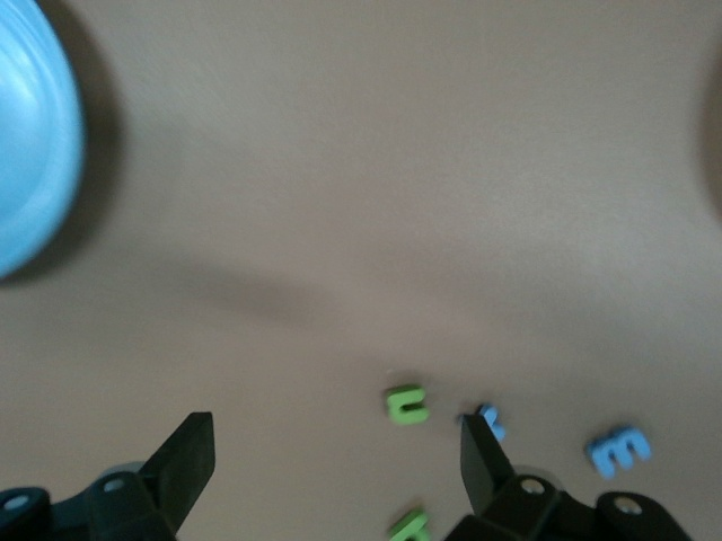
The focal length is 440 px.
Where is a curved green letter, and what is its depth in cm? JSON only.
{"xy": [406, 401], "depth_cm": 29.0}
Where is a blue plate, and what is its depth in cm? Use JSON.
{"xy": [28, 148], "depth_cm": 25.1}
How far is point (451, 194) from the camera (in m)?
0.269
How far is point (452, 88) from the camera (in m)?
0.256
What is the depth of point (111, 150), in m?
0.259
